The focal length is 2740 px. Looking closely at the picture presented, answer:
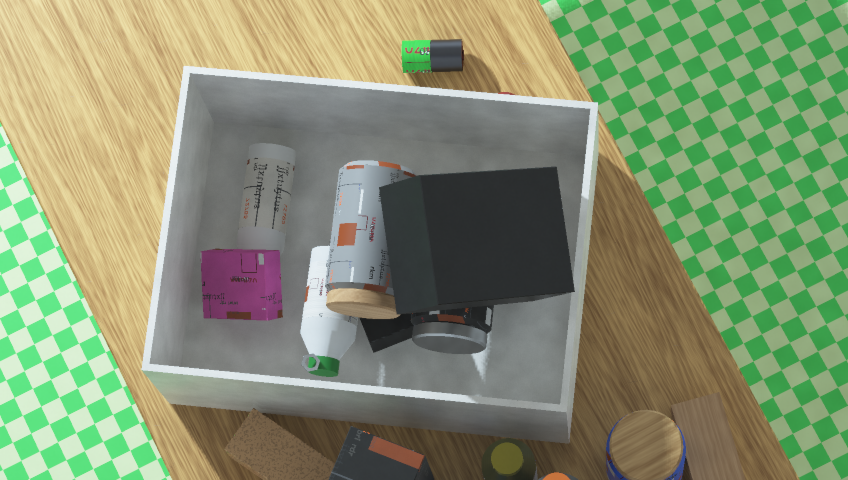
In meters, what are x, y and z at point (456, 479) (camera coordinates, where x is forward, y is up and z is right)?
(2.699, -0.236, 0.032)

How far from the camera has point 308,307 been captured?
2649mm

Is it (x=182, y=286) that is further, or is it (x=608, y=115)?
(x=608, y=115)

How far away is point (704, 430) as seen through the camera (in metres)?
2.67

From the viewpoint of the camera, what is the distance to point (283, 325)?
274.5 cm

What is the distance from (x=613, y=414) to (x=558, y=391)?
59 mm

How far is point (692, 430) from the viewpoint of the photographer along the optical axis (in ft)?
8.75

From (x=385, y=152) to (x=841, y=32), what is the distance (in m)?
0.94

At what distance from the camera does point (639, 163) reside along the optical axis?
3484 mm

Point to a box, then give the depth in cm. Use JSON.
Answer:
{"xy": [276, 452], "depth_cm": 266.8}

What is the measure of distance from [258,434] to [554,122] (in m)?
0.42

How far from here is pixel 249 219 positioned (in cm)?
272.7

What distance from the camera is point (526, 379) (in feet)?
8.91

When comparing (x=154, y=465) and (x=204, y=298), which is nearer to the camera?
(x=204, y=298)

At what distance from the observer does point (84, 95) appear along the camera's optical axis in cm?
282.1

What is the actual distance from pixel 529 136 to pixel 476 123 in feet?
0.19

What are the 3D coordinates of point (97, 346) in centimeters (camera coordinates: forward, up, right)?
(347.2, -13.5, -41.3)

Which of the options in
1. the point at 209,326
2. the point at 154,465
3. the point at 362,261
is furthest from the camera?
the point at 154,465
